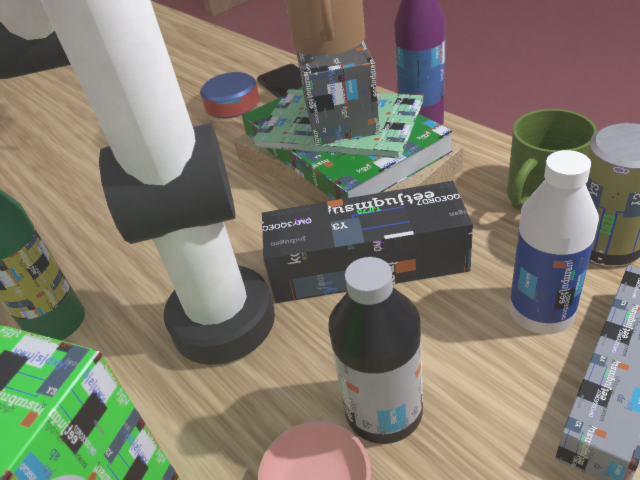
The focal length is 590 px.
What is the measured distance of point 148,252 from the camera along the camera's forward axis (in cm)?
66.9

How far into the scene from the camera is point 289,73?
93.4 cm

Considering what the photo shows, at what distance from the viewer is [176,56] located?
3.486ft

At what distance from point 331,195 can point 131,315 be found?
24.4 cm

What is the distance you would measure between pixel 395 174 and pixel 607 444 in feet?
1.118

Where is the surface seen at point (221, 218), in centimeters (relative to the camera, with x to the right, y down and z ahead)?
(-7.6, -1.7, 45.2)

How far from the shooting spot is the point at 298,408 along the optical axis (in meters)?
0.493

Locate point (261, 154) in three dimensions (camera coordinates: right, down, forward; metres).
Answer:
(-0.073, -0.107, 0.732)

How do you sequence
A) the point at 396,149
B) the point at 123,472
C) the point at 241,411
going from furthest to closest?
the point at 396,149 > the point at 241,411 > the point at 123,472

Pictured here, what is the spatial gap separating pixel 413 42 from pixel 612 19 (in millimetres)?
2049

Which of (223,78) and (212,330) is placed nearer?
(212,330)

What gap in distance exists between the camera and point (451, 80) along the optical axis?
2.144m

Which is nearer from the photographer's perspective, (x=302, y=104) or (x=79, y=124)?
(x=302, y=104)

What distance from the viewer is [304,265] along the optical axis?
553 millimetres

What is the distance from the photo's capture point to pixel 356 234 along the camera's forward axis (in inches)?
21.62

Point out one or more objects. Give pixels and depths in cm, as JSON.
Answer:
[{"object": "can", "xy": [230, 94], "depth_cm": 85.0}]

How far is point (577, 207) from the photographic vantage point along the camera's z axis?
1.417 ft

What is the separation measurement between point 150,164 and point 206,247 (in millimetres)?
92
